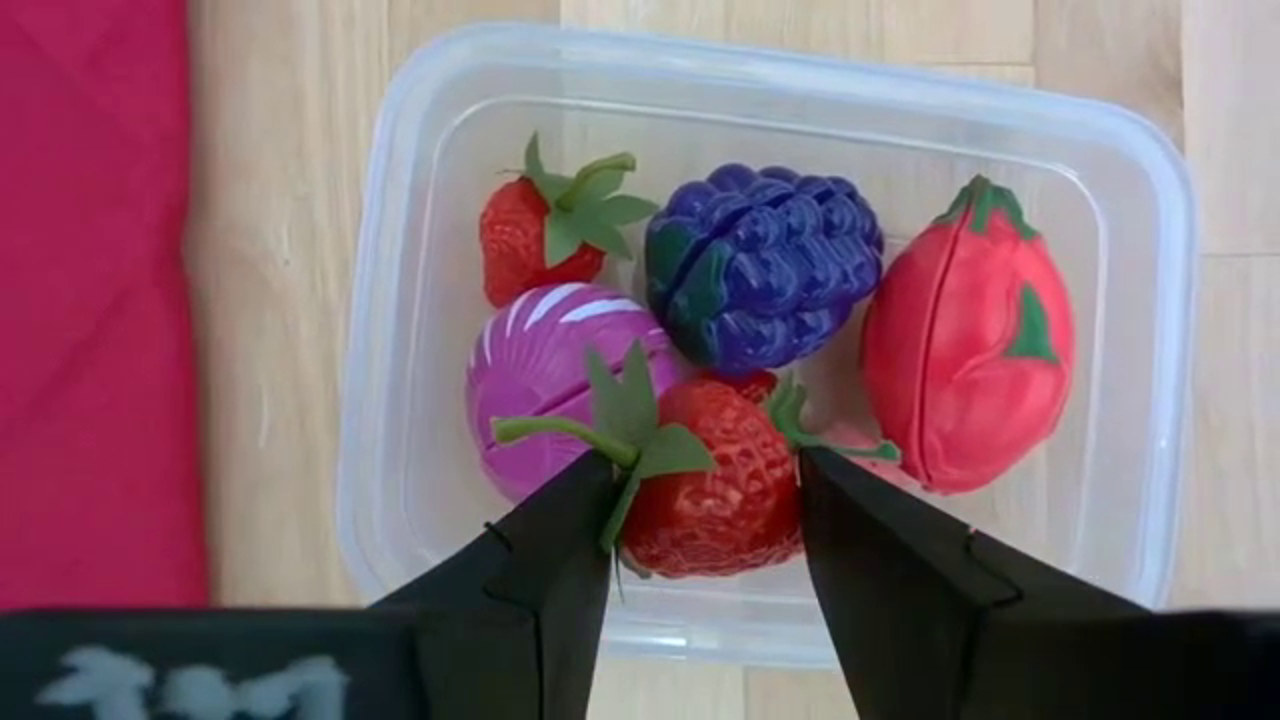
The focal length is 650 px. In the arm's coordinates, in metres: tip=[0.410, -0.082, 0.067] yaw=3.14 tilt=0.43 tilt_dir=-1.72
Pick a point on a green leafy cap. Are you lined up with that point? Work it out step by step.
Green leafy cap: pixel (593, 211)
Where the gripper would land: (705, 473)
Error right in the image ≈ -0.019 m
Error up in the image ≈ 0.055 m
Image right, in the arm's axes = (cos(yaw), sin(yaw)) = (cos(3.14), sin(3.14)) = (-1.000, 0.002)
Image up, in the arm's axes = (-sin(yaw), cos(yaw)) = (-0.002, -1.000)
Move = error right × image right + error up × image up = -0.019 × (-1.000, 0.002) + 0.055 × (-0.002, -1.000) = (0.019, -0.055) m
Target = tip + move = (0.410, -0.082) + (0.019, -0.055) = (0.429, -0.137) m
Length of the move = √(0.019² + (-0.055)²) = 0.058 m
Lined up (within 0.02 m)? 0.058 ≥ 0.02, so no
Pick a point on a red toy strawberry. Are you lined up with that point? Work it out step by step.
Red toy strawberry: pixel (701, 447)
Where the gripper would land: (705, 473)
Error right in the image ≈ -0.003 m
Error up in the image ≈ 0.005 m
Image right, in the arm's axes = (cos(yaw), sin(yaw)) = (cos(3.14), sin(3.14)) = (-1.000, 0.002)
Image up, in the arm's axes = (-sin(yaw), cos(yaw)) = (-0.002, -1.000)
Move = error right × image right + error up × image up = -0.003 × (-1.000, 0.002) + 0.005 × (-0.002, -1.000) = (0.003, -0.005) m
Target = tip + move = (0.410, -0.082) + (0.003, -0.005) = (0.413, -0.087) m
Length of the move = √(0.003² + (-0.005)²) = 0.006 m
Lined up (within 0.02 m)? 0.006 < 0.02, so yes
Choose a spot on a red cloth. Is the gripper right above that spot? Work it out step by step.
Red cloth: pixel (101, 453)
Where the gripper would land: (705, 473)
Error right in the image ≈ -0.147 m
Error up in the image ≈ -0.002 m
Image right, in the arm's axes = (cos(yaw), sin(yaw)) = (cos(3.14), sin(3.14)) = (-1.000, 0.002)
Image up, in the arm's axes = (-sin(yaw), cos(yaw)) = (-0.002, -1.000)
Move = error right × image right + error up × image up = -0.147 × (-1.000, 0.002) + (-0.002) × (-0.002, -1.000) = (0.147, 0.002) m
Target = tip + move = (0.410, -0.082) + (0.147, 0.002) = (0.557, -0.080) m
Length of the move = √(0.147² + 0.002²) = 0.147 m
Lined up (within 0.02 m)? 0.147 ≥ 0.02, so no
